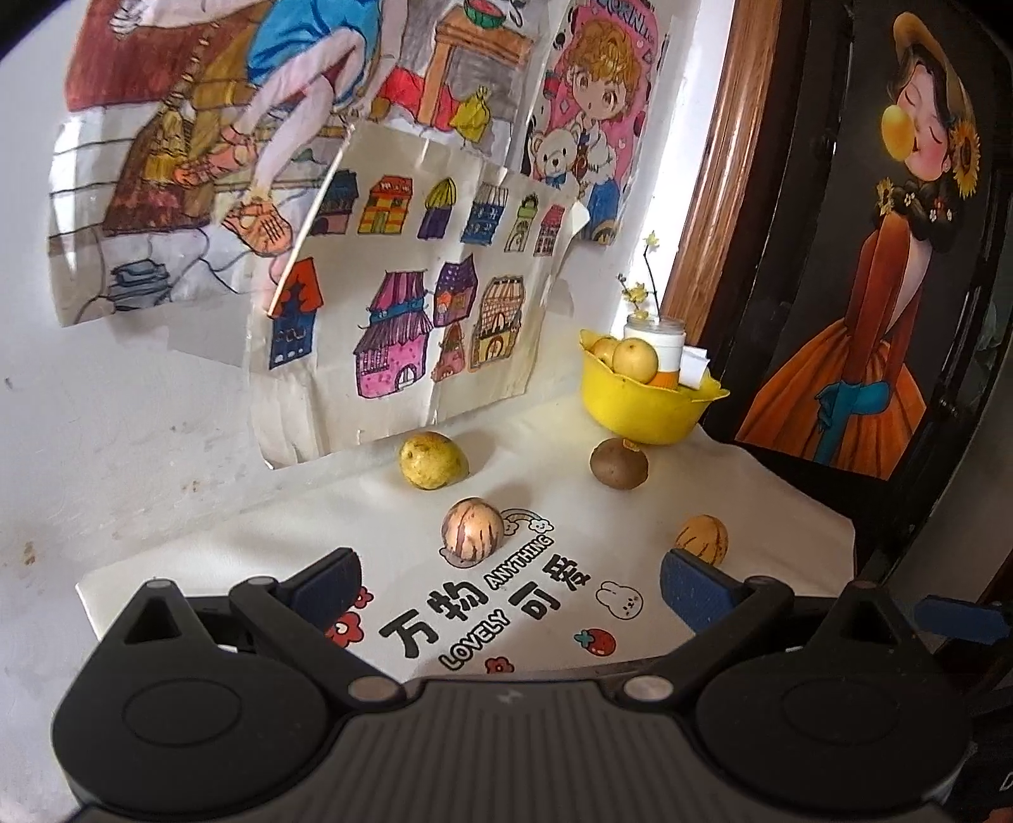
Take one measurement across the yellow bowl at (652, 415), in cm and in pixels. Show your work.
Actual size ≈ 16.5 cm
Edges: (581, 390), (702, 413)
Size in the image = √((702 - 581)² + (413 - 390)²) = 123 px
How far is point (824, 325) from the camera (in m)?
0.813
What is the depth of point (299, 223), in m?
0.268
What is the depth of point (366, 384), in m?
0.386
